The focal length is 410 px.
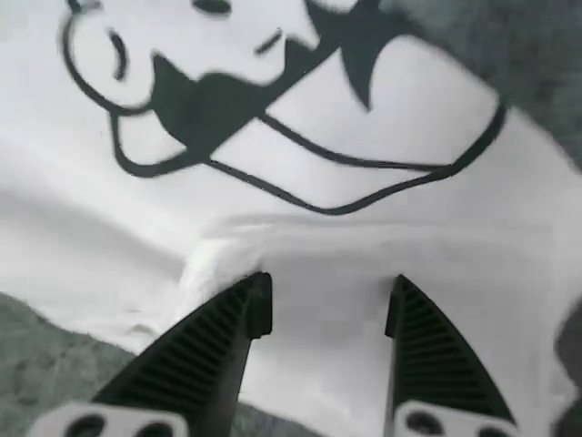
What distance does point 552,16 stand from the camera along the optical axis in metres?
0.134

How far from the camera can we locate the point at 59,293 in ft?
0.447

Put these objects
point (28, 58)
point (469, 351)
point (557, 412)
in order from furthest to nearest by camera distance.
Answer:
point (557, 412) → point (28, 58) → point (469, 351)

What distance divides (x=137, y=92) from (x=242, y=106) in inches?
1.28

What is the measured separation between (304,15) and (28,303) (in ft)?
0.426

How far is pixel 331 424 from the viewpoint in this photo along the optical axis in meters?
0.156

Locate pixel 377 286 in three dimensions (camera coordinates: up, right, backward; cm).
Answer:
(-2.4, 2.8, -14.5)

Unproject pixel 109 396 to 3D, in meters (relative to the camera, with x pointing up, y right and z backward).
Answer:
(-0.034, -0.036, -0.078)

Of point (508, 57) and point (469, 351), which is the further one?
point (508, 57)

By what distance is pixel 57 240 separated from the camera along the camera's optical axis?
0.436ft

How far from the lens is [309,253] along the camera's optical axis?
0.457ft

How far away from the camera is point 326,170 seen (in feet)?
0.448

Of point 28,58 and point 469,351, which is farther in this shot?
point 28,58

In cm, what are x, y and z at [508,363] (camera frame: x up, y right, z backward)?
(-5.5, 8.0, -15.7)

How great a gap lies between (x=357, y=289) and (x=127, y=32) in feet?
0.365

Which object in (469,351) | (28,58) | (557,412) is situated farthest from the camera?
(557,412)

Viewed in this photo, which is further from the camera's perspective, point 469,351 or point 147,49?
point 147,49

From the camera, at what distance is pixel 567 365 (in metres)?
0.160

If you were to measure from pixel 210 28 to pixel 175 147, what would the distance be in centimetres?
3.8

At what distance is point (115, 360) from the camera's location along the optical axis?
14.8 cm

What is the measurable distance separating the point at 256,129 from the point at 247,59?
0.070 ft

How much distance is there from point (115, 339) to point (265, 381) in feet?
0.179

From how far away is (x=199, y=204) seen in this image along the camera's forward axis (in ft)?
0.428
